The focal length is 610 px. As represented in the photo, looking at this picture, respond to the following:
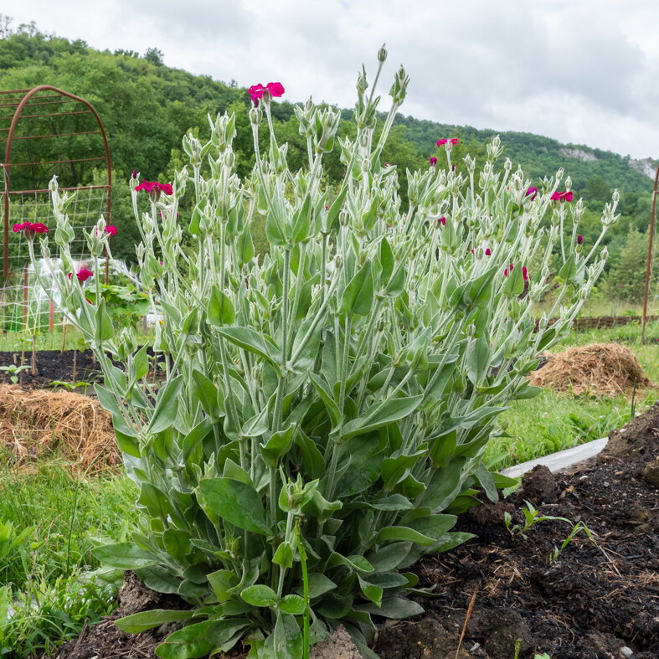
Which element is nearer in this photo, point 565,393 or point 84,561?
point 84,561

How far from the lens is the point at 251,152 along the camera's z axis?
130ft

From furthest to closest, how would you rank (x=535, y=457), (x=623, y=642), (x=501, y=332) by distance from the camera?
(x=535, y=457)
(x=501, y=332)
(x=623, y=642)

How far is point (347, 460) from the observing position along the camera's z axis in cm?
164

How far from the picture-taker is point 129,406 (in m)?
1.64

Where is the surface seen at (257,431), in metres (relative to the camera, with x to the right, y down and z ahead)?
(-0.17, 0.24, 1.46)

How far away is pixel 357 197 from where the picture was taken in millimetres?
1624

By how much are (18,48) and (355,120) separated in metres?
52.6

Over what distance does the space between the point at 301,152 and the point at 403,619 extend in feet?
129

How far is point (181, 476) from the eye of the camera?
5.45ft

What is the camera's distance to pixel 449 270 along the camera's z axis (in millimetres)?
2014

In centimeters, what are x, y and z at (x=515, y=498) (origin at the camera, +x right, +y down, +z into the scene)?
(78, 71, 255)

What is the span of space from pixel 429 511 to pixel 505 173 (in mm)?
1161

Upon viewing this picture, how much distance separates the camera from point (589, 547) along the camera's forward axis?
7.28ft

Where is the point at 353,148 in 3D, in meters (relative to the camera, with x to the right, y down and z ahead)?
(0.07, -0.49, 1.67)

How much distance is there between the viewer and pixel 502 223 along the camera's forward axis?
6.69ft

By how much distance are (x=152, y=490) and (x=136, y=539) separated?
0.19 m

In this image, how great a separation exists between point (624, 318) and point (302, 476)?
11599 millimetres

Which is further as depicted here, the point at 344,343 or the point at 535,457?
the point at 535,457

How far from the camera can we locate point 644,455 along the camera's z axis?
2907 mm

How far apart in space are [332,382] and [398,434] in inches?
9.6

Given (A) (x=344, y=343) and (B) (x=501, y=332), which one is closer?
(A) (x=344, y=343)

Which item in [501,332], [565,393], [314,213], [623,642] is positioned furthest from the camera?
[565,393]
